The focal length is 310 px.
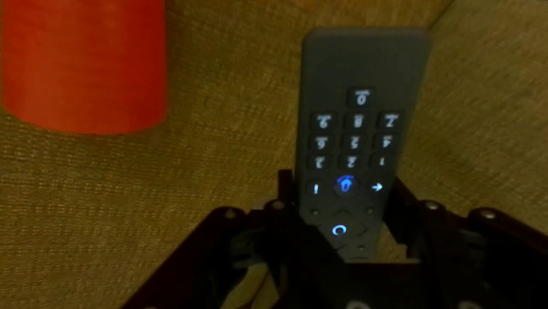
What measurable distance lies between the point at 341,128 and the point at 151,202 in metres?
0.214

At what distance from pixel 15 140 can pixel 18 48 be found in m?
0.094

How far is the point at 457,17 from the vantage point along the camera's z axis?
27.1cm

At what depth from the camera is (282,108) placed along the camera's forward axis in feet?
0.884

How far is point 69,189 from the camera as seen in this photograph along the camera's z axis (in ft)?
0.794

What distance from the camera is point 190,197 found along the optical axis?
0.293 meters

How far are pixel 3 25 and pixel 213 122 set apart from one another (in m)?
0.137

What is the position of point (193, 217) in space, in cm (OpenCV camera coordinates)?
(-8.3, 6.1, 31.2)

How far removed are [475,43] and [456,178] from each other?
11.1 cm

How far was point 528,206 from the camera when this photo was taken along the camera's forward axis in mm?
214

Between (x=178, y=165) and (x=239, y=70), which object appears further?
(x=178, y=165)

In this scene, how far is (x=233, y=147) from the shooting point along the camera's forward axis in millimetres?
275

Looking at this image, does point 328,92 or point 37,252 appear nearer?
point 328,92

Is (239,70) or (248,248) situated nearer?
(248,248)

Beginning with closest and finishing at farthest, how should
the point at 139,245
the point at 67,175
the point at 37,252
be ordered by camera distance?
the point at 67,175
the point at 37,252
the point at 139,245

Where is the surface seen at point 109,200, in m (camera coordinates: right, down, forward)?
(-0.140, 0.036, 0.262)

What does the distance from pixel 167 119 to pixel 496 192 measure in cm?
24.9

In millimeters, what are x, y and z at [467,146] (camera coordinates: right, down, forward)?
(151, -7, 250)

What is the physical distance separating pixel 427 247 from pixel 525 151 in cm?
18.5

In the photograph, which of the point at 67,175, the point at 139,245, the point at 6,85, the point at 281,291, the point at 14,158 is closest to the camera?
the point at 281,291

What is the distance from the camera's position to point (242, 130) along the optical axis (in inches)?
10.56

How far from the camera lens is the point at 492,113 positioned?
24.0cm

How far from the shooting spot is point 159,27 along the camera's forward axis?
0.536 ft
